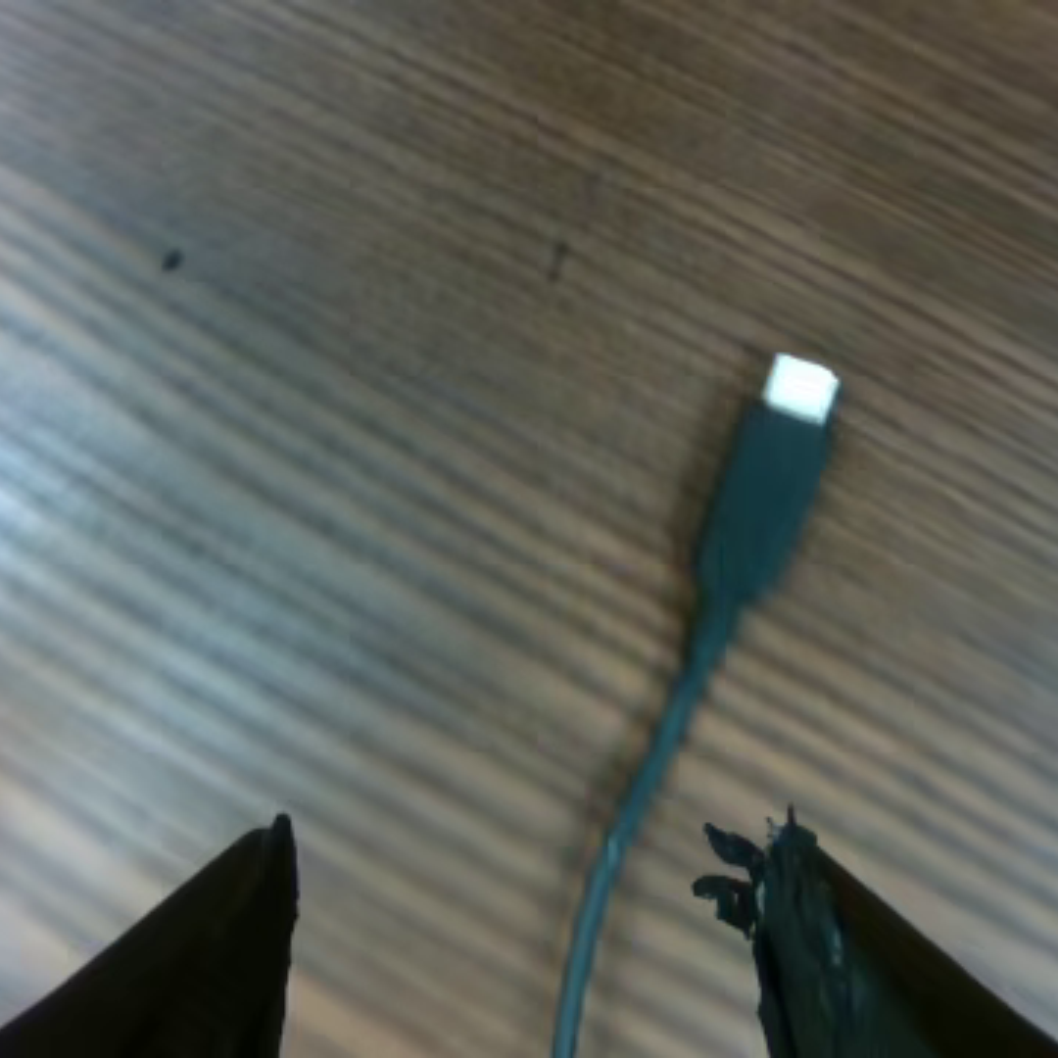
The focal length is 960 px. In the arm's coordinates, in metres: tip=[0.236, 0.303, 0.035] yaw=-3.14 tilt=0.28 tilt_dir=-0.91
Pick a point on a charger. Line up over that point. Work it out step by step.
Charger: at (753, 539)
Spot straight below the gripper: (583, 702)
Gap right in the image ≈ 0.023 m
Gap up in the image ≈ 0.027 m
Image right, in the arm's axes = (cos(yaw), sin(yaw)) = (cos(-3.14), sin(-3.14)) = (-1.000, -0.002)
Image up, in the arm's axes = (-sin(yaw), cos(yaw)) = (0.002, -1.000)
Move = gap right × image right + gap up × image up = 0.023 × (-1.000, -0.002) + 0.027 × (0.002, -1.000) = (-0.023, -0.027) m
Goal = tip + move = (0.236, 0.303) + (-0.023, -0.027) = (0.213, 0.276) m
Length of the move = √((-0.023)² + (-0.027)²) = 0.035 m
Already lined up (within 0.02 m)? 0.035 ≥ 0.02, so no
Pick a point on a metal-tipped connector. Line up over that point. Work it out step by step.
Metal-tipped connector: at (794, 386)
Spot straight below the gripper: (583, 702)
Gap right in the image ≈ 0.027 m
Gap up in the image ≈ 0.047 m
Image right, in the arm's axes = (cos(yaw), sin(yaw)) = (cos(-3.14), sin(-3.14)) = (-1.000, -0.002)
Image up, in the arm's axes = (-sin(yaw), cos(yaw)) = (0.002, -1.000)
Move = gap right × image right + gap up × image up = 0.027 × (-1.000, -0.002) + 0.047 × (0.002, -1.000) = (-0.027, -0.047) m
Goal = tip + move = (0.236, 0.303) + (-0.027, -0.047) = (0.209, 0.256) m
Length of the move = √((-0.027)² + (-0.047)²) = 0.054 m
Already lined up (within 0.02 m)? 0.054 ≥ 0.02, so no
